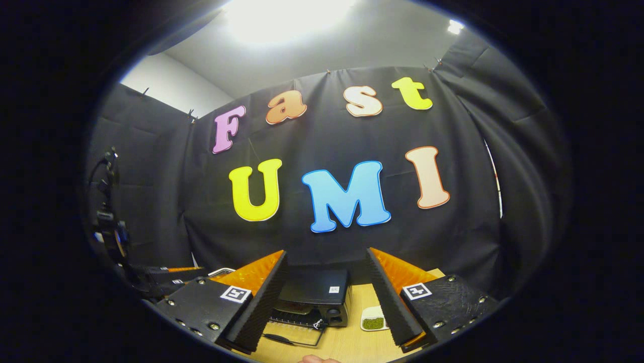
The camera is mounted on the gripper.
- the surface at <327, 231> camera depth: 25.8 in
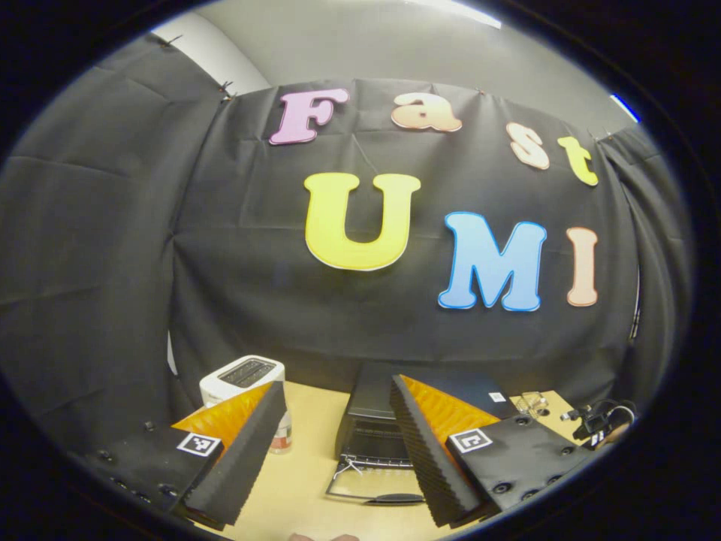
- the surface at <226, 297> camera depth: 17.4 in
